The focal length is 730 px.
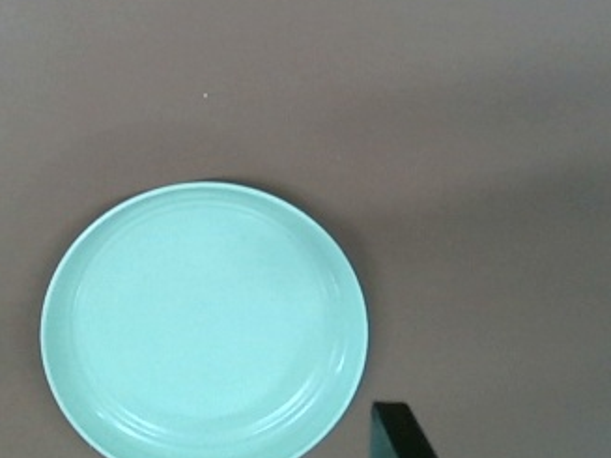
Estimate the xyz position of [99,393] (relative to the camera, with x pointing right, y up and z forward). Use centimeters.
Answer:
(-13.2, -10.5, 46.1)

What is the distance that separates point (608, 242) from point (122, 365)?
31.5 centimetres

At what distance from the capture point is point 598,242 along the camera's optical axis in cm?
48.0

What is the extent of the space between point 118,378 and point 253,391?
0.285ft

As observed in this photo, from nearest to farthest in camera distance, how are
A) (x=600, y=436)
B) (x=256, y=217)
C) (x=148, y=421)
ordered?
(x=256, y=217) → (x=148, y=421) → (x=600, y=436)

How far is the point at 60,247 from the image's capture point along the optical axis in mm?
437

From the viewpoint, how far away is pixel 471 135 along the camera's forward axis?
44.8cm

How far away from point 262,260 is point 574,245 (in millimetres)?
196

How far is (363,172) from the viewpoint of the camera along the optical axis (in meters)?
0.45

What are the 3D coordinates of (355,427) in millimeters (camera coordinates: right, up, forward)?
(31, -130, 501)

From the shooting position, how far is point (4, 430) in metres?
0.47

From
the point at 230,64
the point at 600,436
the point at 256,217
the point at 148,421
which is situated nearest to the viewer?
the point at 230,64

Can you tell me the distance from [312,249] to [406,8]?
0.15 m

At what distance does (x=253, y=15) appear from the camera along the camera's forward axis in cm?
41.0

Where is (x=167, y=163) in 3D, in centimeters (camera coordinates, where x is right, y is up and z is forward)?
(-8.4, 3.9, 43.0)

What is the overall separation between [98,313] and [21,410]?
3.51 inches

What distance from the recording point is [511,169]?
0.46 meters

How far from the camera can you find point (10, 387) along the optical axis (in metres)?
0.46

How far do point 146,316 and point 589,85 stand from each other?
30.4cm

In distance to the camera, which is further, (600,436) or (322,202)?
(600,436)

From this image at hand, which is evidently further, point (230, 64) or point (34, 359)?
point (34, 359)

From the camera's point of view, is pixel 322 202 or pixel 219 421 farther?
pixel 219 421

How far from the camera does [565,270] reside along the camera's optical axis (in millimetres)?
483
